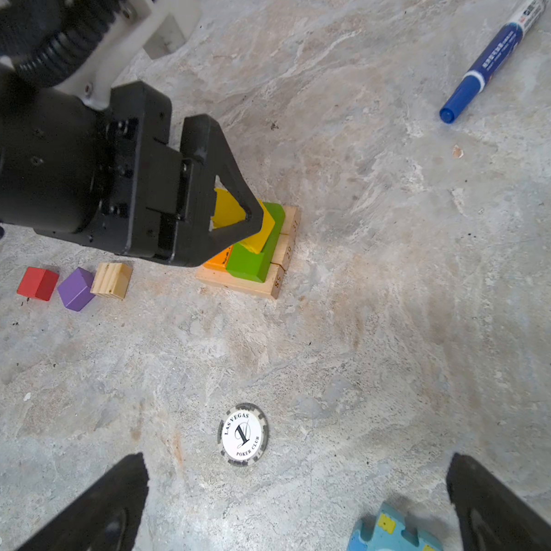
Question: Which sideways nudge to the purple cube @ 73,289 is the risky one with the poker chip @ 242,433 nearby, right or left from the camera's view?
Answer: right

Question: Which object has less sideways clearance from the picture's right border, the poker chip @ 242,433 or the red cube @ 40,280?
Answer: the poker chip

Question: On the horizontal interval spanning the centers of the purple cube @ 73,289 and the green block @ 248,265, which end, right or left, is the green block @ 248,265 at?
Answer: right

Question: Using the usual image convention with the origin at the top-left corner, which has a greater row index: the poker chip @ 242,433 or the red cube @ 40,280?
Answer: the poker chip

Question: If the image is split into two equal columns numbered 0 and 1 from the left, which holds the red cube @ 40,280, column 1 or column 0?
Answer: column 0

